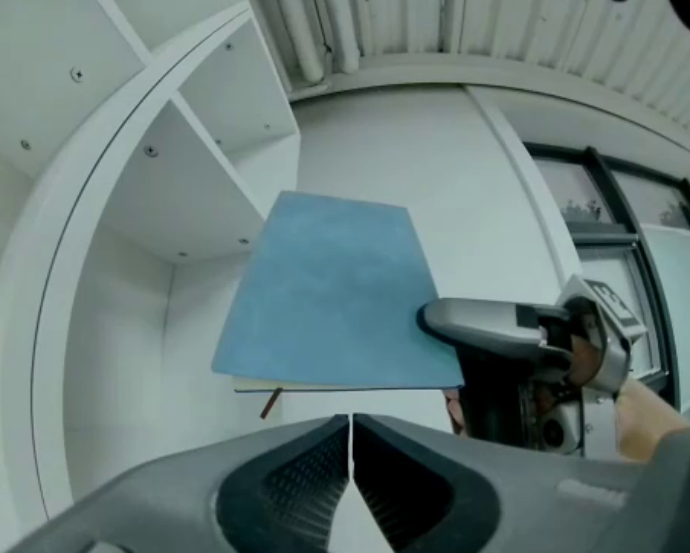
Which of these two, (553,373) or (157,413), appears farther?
(157,413)

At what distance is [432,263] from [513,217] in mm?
365

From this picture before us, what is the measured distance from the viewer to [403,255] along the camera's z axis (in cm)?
20.3

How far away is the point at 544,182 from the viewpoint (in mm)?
714

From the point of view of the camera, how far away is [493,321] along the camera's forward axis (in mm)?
126

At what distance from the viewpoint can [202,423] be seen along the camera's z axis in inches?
11.24

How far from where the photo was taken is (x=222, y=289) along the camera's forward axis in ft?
1.189

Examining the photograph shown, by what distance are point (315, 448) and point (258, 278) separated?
4.74 inches

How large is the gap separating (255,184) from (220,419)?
17.03 inches

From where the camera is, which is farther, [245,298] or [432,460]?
[245,298]

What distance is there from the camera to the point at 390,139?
3.024 feet

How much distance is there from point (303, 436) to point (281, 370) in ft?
0.147

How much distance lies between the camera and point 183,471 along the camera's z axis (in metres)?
0.046

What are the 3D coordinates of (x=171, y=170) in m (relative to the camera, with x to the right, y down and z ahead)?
(-0.183, -0.116, 0.206)

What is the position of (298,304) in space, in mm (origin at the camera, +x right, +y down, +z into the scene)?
(-31, 18, 149)

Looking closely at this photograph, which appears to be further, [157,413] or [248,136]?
[248,136]

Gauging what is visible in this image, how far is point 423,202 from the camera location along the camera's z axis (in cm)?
76.8

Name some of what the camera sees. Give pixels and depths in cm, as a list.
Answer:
- book (333, 294): 15.9 cm
